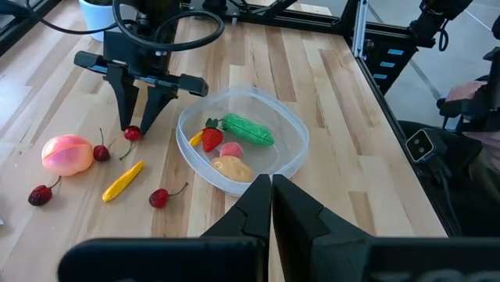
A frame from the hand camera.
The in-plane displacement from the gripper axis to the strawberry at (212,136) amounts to 7.0 cm to the left and 6.4 cm down.
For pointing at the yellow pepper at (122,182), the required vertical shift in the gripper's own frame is down.
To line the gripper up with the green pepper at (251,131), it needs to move 1.2 cm to the left.
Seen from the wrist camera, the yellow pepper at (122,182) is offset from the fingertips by 17.8 cm to the left.
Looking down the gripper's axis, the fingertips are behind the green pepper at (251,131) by 27.8 cm.
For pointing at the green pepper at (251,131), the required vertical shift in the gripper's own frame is down.
